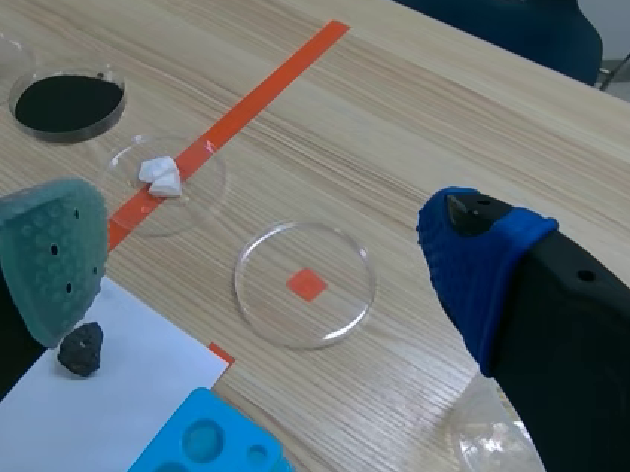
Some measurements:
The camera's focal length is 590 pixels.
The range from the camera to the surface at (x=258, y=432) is 266 millimetres.
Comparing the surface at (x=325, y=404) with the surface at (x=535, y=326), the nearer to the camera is the surface at (x=535, y=326).
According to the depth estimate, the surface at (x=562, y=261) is 95 millimetres from the camera.
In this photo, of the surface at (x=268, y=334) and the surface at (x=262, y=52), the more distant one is the surface at (x=262, y=52).
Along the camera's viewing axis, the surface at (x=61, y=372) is 346 millimetres out.
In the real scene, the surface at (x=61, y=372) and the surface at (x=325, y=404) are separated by 155 millimetres, point to point.
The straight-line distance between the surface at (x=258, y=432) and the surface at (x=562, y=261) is 201 millimetres.
